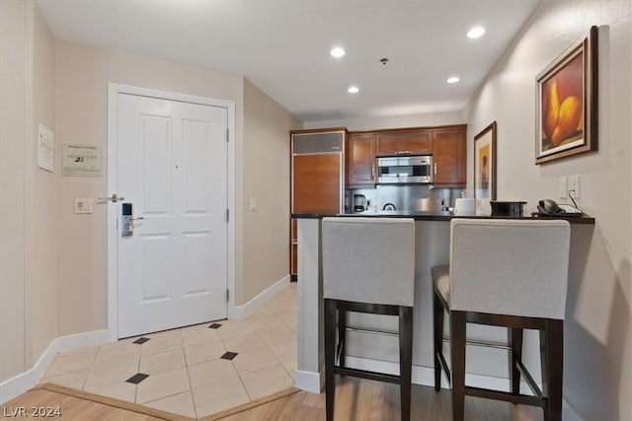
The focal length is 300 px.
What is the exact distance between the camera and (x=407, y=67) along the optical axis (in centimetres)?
276

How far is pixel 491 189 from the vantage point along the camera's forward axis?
2.72m

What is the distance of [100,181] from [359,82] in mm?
2554

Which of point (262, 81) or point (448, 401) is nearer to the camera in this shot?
point (448, 401)

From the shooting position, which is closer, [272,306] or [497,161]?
[497,161]

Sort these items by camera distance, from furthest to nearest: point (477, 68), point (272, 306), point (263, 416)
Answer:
point (272, 306), point (477, 68), point (263, 416)

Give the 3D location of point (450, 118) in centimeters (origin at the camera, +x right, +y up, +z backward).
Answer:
(189, 129, -417)

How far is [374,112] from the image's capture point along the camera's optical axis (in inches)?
166

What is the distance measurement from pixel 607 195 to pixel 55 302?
336 centimetres

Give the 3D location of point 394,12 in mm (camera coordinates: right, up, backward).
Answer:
(514, 1300, -1947)

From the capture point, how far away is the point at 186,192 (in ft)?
8.79

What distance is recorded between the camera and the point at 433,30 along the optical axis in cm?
215

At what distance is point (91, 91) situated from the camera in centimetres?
231

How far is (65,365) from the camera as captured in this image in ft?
6.68

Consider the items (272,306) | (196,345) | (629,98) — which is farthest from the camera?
(272,306)

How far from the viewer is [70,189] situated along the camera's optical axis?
7.35ft

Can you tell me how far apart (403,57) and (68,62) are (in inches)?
104

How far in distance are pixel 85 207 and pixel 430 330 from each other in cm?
262

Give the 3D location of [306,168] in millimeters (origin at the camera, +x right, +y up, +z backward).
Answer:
(-132, 597, -4176)

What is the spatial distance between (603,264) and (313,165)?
3.28 meters

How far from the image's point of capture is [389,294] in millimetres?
1366

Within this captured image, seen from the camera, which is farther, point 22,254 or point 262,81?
point 262,81

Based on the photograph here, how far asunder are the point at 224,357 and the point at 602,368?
6.97ft
